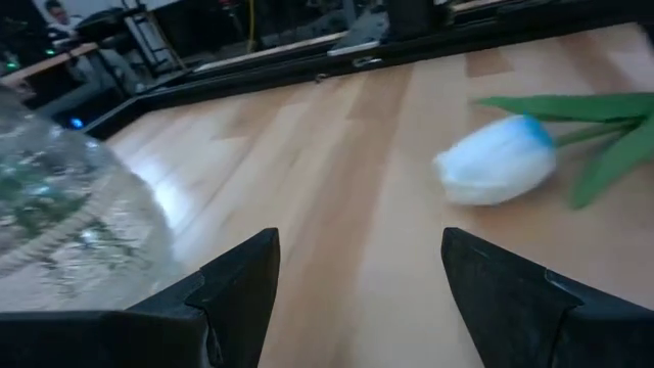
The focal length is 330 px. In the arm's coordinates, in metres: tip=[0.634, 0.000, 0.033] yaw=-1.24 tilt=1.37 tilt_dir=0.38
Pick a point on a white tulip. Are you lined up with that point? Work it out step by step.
White tulip: pixel (496, 165)
Spot straight below the gripper: (376, 297)
Error right in the picture ≈ 0.057 m
Error up in the picture ≈ 0.034 m
Picture right, in the arm's axes = (cos(yaw), sin(yaw)) = (cos(-1.24), sin(-1.24)) = (0.325, -0.946)
Picture up, in the arm's axes = (-sin(yaw), cos(yaw)) = (0.946, 0.325)
Move = error right × picture right + error up × picture up = 0.057 × (0.325, -0.946) + 0.034 × (0.946, 0.325) = (0.051, -0.043) m
Goal = tip + move = (0.634, 0.000) + (0.051, -0.043) = (0.685, -0.043) m
Length of the move = √(0.051² + (-0.043)²) = 0.067 m
Lined up (within 0.02 m)? 0.067 ≥ 0.02, so no
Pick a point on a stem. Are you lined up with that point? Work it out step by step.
Stem: pixel (589, 133)
Spot straight below the gripper: (376, 297)
Error right in the picture ≈ 0.114 m
Error up in the picture ≈ 0.065 m
Picture right, in the arm's axes = (cos(yaw), sin(yaw)) = (cos(-1.24), sin(-1.24)) = (0.325, -0.946)
Picture up, in the arm's axes = (-sin(yaw), cos(yaw)) = (0.946, 0.325)
Move = error right × picture right + error up × picture up = 0.114 × (0.325, -0.946) + 0.065 × (0.946, 0.325) = (0.099, -0.087) m
Goal = tip + move = (0.634, 0.000) + (0.099, -0.087) = (0.733, -0.087) m
Length of the move = √(0.099² + (-0.087)²) = 0.132 m
Lined up (within 0.02 m)? 0.132 ≥ 0.02, so no
